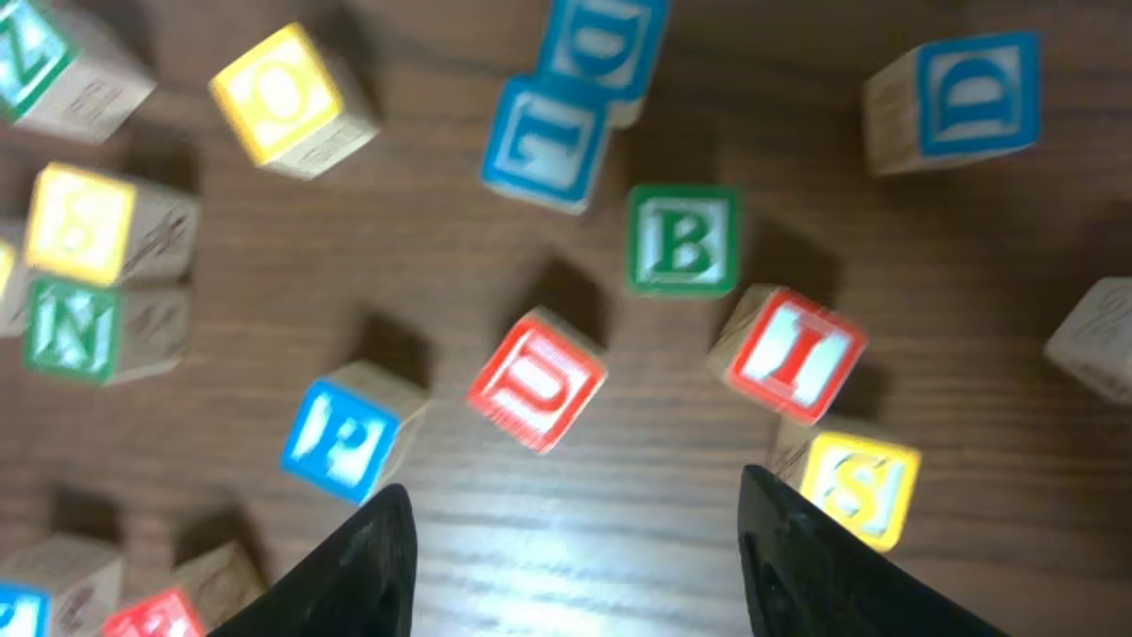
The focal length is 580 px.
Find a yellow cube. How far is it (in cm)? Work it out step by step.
Location: (112, 230)
Endpoints: (99, 285), (122, 180)
Span in the image = √((122 − 99)² + (285 − 180)²) = 107 px
Real span ≈ 3.3 cm
Distance = focal length × real span ÷ span in the image = 580 × 3.3 ÷ 107 = 17.9 cm
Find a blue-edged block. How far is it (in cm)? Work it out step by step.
Location: (549, 140)
Endpoints: (532, 201), (563, 82)
Span in the image = √((563 − 532)² + (201 − 82)²) = 123 px
Real span ≈ 3.3 cm
Distance = focal length × real span ÷ span in the image = 580 × 3.3 ÷ 123 = 15.6 cm
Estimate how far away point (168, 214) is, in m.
0.19
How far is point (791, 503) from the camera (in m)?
0.08
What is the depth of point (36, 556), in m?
0.20
